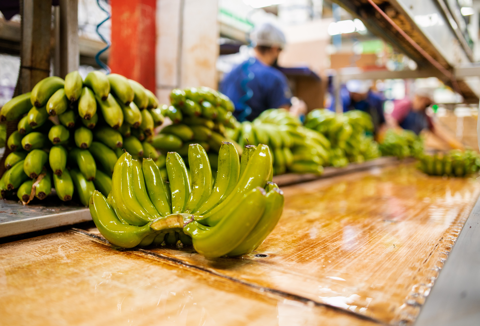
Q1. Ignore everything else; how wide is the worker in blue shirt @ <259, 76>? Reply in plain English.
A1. In reality, the worker in blue shirt @ <259, 76> is 0.39 m wide.

